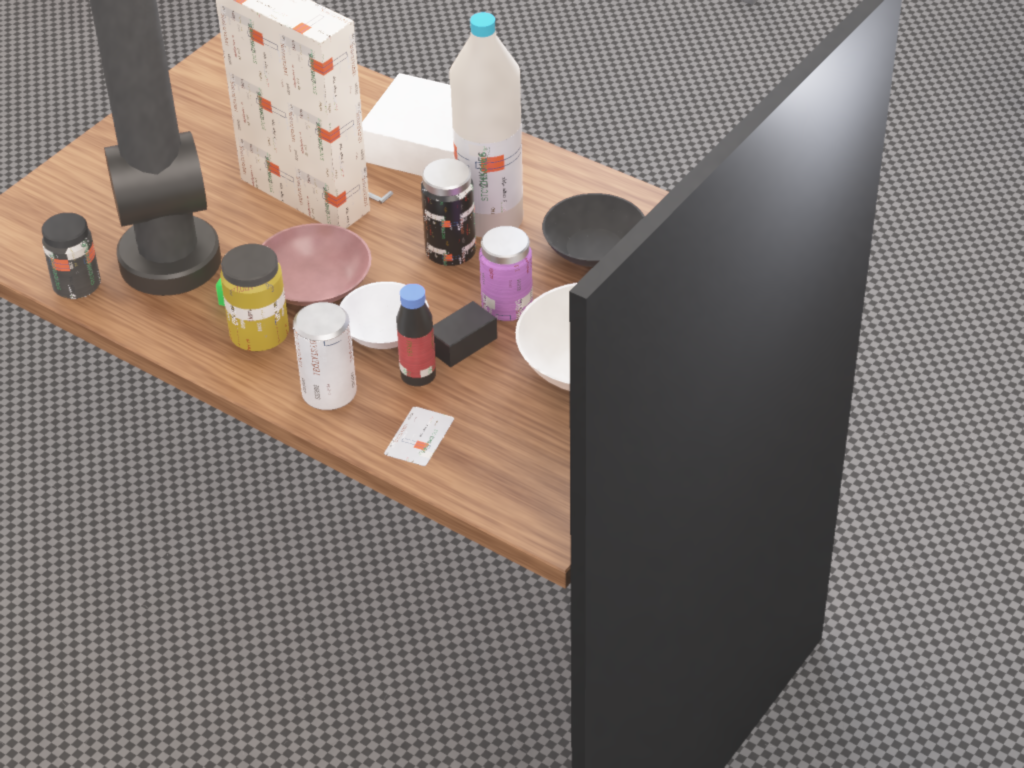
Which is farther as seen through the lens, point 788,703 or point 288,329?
point 788,703

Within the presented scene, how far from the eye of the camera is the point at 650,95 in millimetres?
4240

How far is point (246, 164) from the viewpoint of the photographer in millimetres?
2840

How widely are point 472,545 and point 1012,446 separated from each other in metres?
0.917

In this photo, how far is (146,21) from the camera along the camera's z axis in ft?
8.136

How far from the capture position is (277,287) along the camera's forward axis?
2.571 meters

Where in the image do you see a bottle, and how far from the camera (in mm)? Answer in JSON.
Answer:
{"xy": [415, 337], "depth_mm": 2518}

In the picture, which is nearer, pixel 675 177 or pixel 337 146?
pixel 337 146

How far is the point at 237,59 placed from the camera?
2713 mm

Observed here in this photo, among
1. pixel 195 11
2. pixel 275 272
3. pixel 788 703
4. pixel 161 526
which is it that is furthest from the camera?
pixel 195 11

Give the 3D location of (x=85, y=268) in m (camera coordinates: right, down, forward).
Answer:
(-0.538, -0.146, 2.671)

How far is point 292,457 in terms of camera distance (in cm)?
353.9

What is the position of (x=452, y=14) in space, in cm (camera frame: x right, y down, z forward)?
(-12.5, -77.8, 446.0)

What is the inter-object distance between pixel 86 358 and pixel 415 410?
1.341 metres

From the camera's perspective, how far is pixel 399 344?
8.336ft

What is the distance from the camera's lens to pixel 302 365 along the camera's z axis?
2507mm

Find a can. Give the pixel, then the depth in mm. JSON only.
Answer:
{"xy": [325, 356], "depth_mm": 2481}

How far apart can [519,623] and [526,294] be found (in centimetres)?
80.0

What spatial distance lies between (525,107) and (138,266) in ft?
5.439
